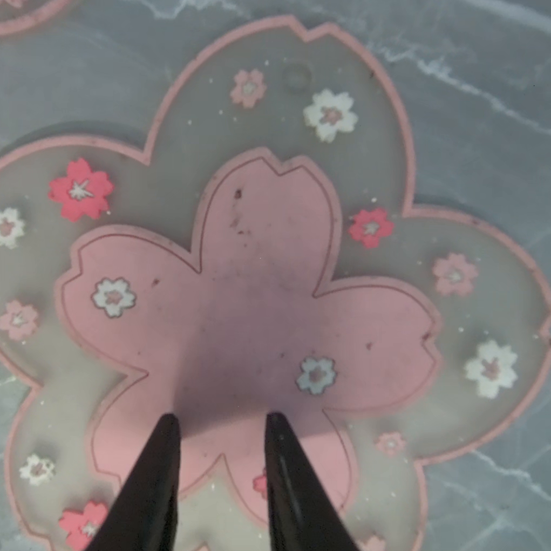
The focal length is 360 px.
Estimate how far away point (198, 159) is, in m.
0.093
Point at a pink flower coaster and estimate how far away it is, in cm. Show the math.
Pixel: (220, 300)
Opposite edges: (5, 465), (468, 215)
Apparent size = √((468 - 5)² + (465 - 215)²) = 526 px
Real size ≈ 14.6 cm
Depth = focal length · real size / apparent size = 360 · 14.6 / 526 = 10.0 cm
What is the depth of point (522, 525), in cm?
10.7
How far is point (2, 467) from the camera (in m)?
0.108
